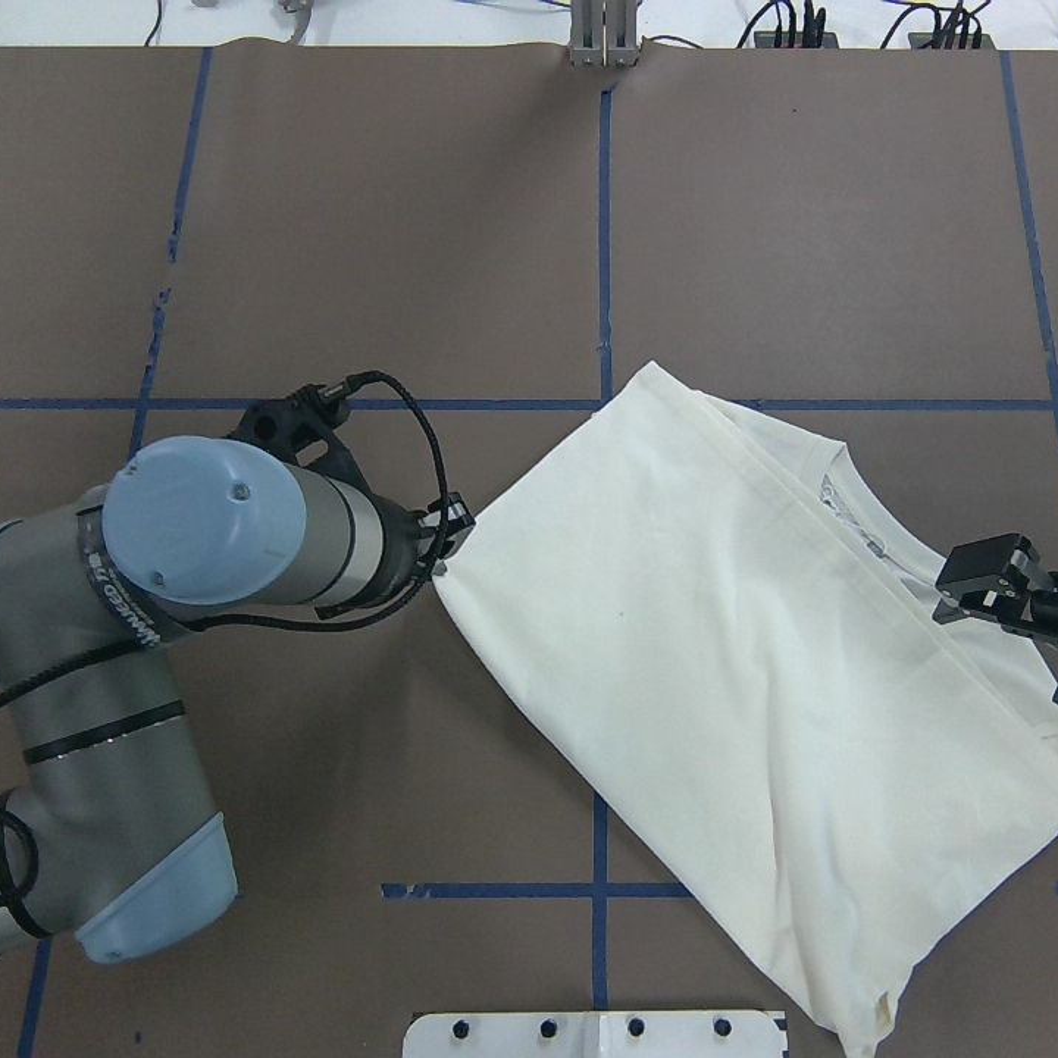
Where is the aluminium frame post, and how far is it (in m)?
(601, 33), 0.995 m
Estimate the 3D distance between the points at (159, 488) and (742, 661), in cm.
48.1
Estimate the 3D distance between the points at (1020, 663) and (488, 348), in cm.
52.3
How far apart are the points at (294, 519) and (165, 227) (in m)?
0.61
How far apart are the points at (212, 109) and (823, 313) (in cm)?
62.7
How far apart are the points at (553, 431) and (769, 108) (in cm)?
41.2
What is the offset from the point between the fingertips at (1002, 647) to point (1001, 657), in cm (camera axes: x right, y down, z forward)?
6.4, 2.9, 17.9
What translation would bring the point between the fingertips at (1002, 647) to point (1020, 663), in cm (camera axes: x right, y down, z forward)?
7.9, 3.3, 17.8
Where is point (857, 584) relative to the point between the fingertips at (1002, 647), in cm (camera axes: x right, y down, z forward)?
-4.7, -2.9, 19.5
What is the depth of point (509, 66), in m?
1.03
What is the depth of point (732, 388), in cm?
90.1
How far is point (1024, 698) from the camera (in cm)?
80.0
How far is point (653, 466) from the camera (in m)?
0.86
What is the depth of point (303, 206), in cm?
97.2
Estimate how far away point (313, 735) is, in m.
0.80
